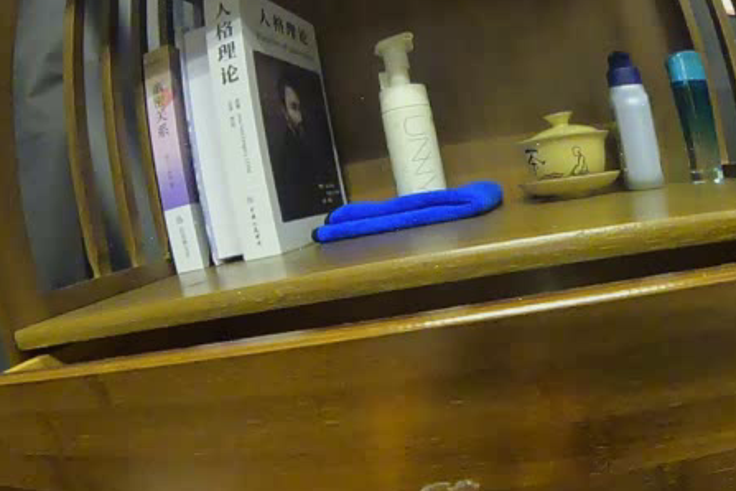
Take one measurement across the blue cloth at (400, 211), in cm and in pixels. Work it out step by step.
Actual size ≈ 17.1 cm
Edge pixels: (320, 225), (502, 194)
Apparent size = sqrt((502 - 320)^2 + (225 - 194)^2) = 185 px
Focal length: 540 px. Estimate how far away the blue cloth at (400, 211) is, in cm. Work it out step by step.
Distance = focal length * actual size / apparent size = 540 * 17.1 / 185 = 49.9 cm
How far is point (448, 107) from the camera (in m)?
0.592
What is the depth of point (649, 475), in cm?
15.9
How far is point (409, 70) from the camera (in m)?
0.578
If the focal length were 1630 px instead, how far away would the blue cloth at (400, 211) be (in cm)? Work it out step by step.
Distance = focal length * actual size / apparent size = 1630 * 17.1 / 185 = 150.7 cm
